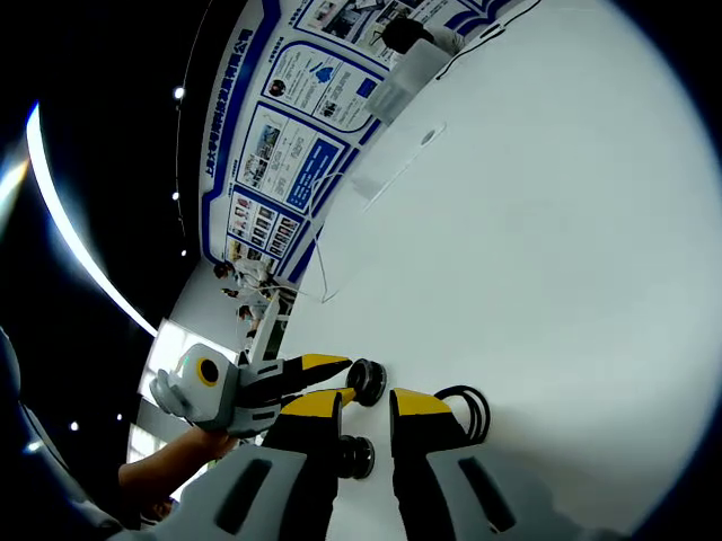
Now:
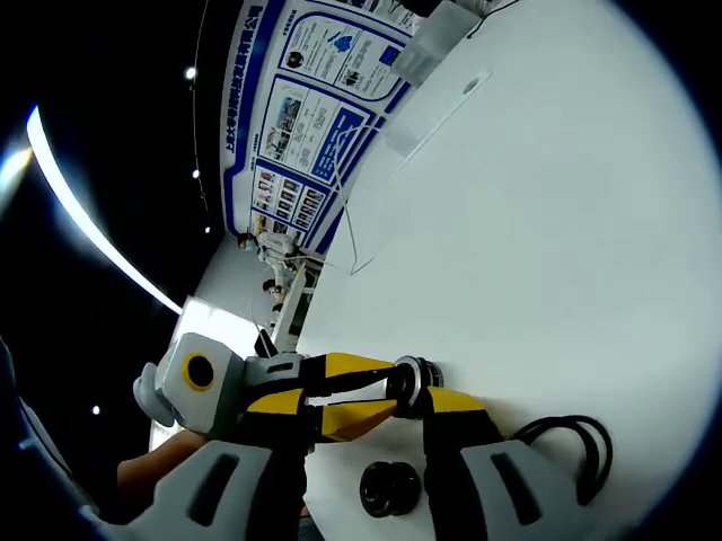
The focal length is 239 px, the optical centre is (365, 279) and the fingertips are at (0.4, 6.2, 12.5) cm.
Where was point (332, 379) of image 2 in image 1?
[307, 370]
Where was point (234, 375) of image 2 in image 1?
[232, 377]
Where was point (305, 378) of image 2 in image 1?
[287, 373]
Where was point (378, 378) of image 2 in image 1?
[339, 369]
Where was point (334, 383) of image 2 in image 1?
[309, 375]
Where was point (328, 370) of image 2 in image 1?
[304, 365]
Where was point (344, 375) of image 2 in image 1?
[316, 367]
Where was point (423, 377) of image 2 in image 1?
[372, 373]
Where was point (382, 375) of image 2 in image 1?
[342, 367]
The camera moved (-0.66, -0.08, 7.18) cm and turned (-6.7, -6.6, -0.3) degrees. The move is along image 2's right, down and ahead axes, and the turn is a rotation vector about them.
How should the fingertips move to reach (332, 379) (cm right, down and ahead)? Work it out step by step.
Match in image 1: (307, 370)
Lens distortion: too large to triangulate
Depth by eye: about 14.7 cm
Right of the camera: about -2.2 cm
Down from the camera: about 6.6 cm
From the fingertips = (right, down, depth) - fingertips = (-2.2, 6.6, 14.7) - (0.4, 6.2, 12.5) = (-2.6, 0.4, 2.2) cm
Between the fingers? no
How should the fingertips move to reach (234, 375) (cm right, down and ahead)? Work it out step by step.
Match in image 1: (232, 377)
Lens distortion: too large to triangulate
Depth by eye: about 14.9 cm
Right of the camera: about -9.9 cm
Down from the camera: about 7.3 cm
From the fingertips = (right, down, depth) - fingertips = (-9.9, 7.3, 14.9) - (0.4, 6.2, 12.5) = (-10.3, 1.1, 2.4) cm
Between the fingers? no
